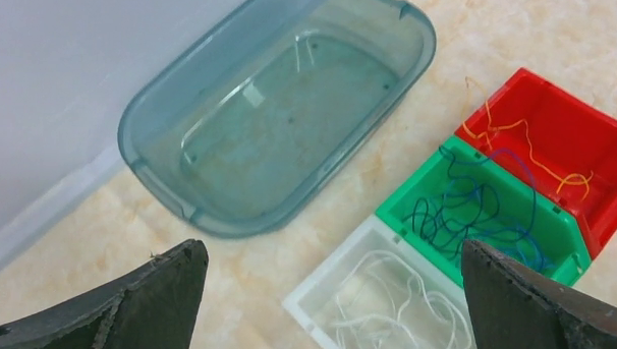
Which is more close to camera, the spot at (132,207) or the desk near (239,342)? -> the desk near (239,342)
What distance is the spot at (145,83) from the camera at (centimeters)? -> 58.6 cm
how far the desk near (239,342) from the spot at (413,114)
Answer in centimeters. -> 34.2 cm
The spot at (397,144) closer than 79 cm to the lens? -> yes
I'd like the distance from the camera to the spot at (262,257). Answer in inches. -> 19.6 in
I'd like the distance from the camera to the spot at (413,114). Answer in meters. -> 0.560 m
